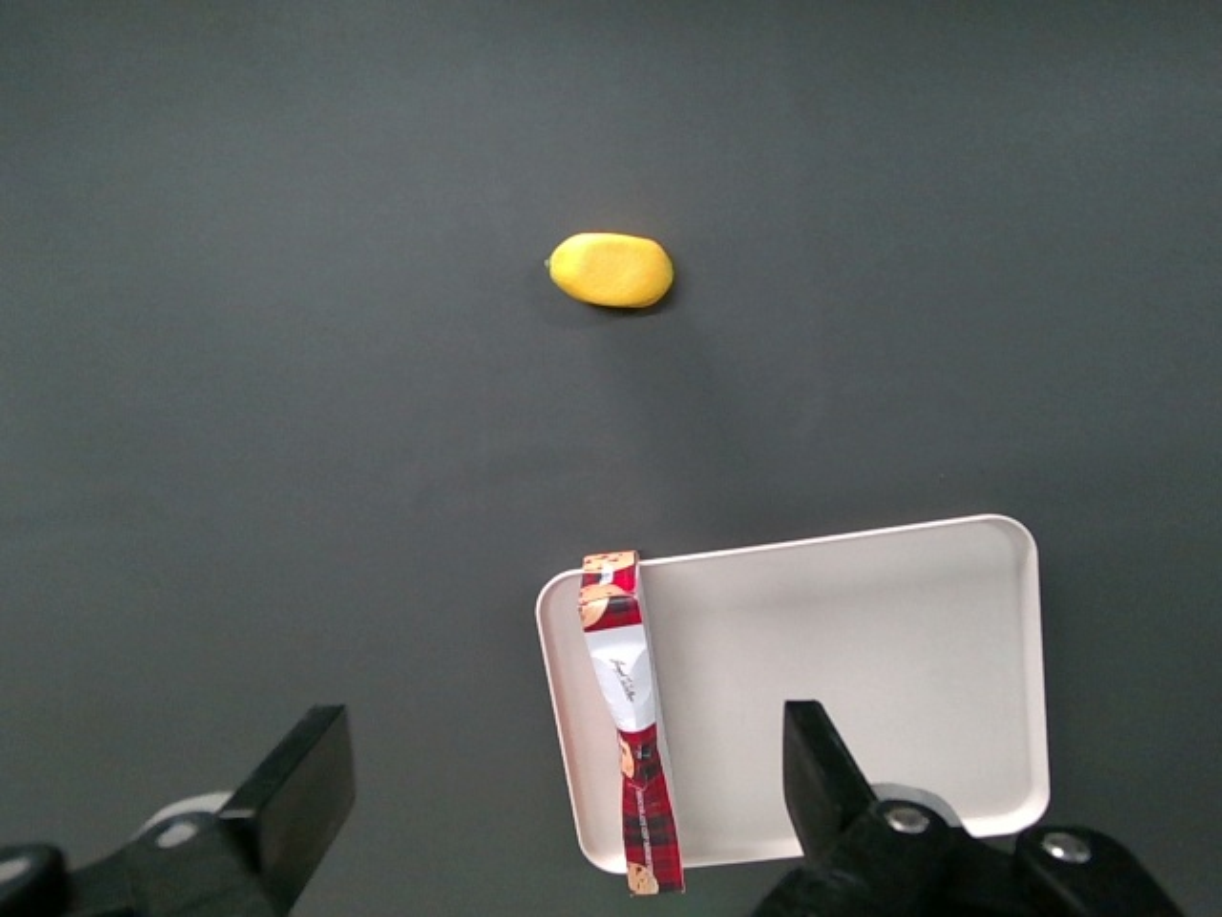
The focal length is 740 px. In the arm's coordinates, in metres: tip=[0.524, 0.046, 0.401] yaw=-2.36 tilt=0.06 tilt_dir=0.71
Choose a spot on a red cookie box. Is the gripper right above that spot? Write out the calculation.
Red cookie box: pixel (631, 746)
Going straight down, the gripper lands at: (631, 451)
Offset right in the picture ≈ 0.002 m
Offset up in the picture ≈ -0.187 m
Picture right, in the arm's axes = (cos(yaw), sin(yaw)) = (cos(-2.36), sin(-2.36)) = (-0.710, -0.704)
Picture up, in the arm's axes = (-sin(yaw), cos(yaw)) = (0.704, -0.710)
Move = offset right × picture right + offset up × picture up = 0.002 × (-0.710, -0.704) + (-0.187) × (0.704, -0.710) = (-0.133, 0.131) m
New position = tip + move = (0.524, 0.046) + (-0.133, 0.131) = (0.391, 0.177) m
Distance to move = √((-0.133)² + 0.131²) = 0.187 m
Lined up (within 0.02 m)? 0.187 ≥ 0.02, so no
